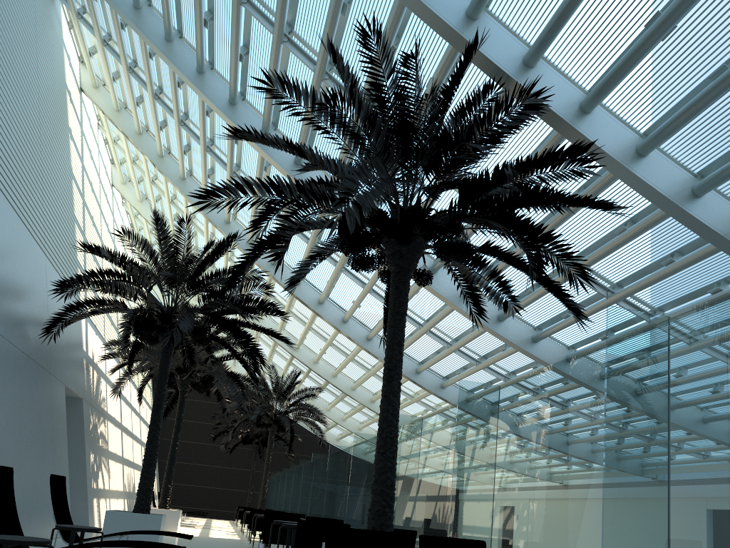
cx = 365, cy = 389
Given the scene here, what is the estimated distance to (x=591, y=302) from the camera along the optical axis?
12.6 m

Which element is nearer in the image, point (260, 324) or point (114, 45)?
point (114, 45)

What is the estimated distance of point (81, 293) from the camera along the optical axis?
1665 cm

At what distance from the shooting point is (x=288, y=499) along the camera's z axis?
916 inches

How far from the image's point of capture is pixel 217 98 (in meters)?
13.6

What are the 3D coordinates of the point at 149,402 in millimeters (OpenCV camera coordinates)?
(-11614, 662, 33474)

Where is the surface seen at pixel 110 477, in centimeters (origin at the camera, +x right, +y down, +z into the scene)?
(-774, 265, 1888)

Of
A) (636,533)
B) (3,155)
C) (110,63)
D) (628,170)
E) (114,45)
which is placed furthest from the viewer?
(110,63)

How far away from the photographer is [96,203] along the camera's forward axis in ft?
67.4

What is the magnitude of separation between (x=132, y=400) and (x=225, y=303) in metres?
16.0

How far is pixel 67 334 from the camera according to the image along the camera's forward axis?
14497 millimetres

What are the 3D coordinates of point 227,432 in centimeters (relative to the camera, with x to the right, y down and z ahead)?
(-750, 231, 3395)

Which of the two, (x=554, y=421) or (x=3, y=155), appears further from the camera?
(x=3, y=155)

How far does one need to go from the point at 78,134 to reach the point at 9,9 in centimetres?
654

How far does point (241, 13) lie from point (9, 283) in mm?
6255

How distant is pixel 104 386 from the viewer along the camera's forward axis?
19.2 m

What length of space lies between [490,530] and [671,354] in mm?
3177

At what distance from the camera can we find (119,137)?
22338 millimetres

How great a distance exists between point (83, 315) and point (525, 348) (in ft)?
31.9

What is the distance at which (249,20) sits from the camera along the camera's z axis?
1164 centimetres

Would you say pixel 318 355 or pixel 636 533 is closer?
pixel 636 533

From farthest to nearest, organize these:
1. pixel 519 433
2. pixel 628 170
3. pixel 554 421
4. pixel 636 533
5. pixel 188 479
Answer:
pixel 188 479 > pixel 628 170 > pixel 519 433 > pixel 554 421 > pixel 636 533

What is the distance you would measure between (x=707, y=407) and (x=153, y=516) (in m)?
9.90
